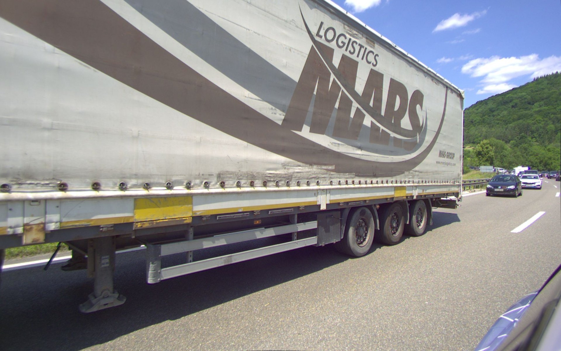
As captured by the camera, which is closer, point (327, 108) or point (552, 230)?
point (327, 108)

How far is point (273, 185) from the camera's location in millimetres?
3647

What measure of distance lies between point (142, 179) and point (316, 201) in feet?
7.93

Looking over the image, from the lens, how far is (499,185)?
19017 millimetres

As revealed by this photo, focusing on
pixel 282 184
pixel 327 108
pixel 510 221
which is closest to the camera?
pixel 282 184

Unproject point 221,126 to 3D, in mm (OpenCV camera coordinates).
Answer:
(-600, -485, 3181)

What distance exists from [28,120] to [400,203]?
6.07m

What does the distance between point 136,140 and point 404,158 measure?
5.30 m

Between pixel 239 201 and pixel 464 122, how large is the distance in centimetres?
844

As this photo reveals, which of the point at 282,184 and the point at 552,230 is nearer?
the point at 282,184

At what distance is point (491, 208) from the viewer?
11.9 m

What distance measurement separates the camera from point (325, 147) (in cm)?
431

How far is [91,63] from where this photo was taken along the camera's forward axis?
2.32 metres

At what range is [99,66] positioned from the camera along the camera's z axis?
7.73 ft

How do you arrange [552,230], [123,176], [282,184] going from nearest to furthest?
[123,176]
[282,184]
[552,230]

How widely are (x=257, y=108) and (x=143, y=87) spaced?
129cm

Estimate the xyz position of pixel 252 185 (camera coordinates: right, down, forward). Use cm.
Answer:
(-28, 15, 342)

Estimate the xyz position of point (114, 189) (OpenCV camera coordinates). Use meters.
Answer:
(-1.37, 0.14, 2.45)

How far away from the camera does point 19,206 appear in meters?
2.05

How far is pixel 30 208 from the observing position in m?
2.09

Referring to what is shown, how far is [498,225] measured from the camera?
8078mm

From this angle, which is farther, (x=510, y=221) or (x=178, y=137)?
(x=510, y=221)

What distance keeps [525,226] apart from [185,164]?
30.9 feet
